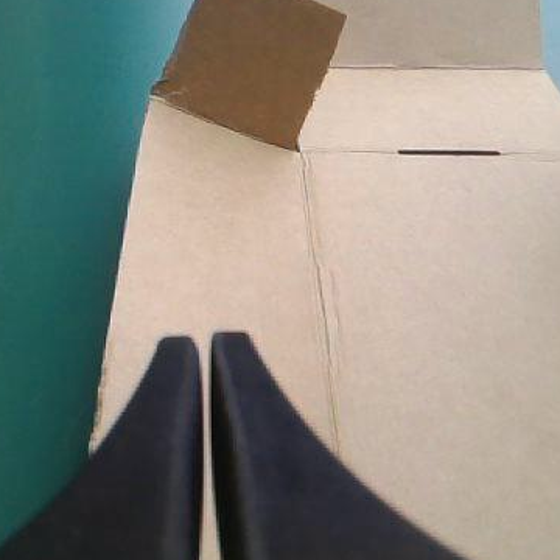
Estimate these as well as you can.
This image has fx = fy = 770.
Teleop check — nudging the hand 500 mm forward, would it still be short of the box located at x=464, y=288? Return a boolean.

false

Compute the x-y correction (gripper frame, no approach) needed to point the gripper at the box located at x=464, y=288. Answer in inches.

Move 5.3 in to the right and 4.4 in down.

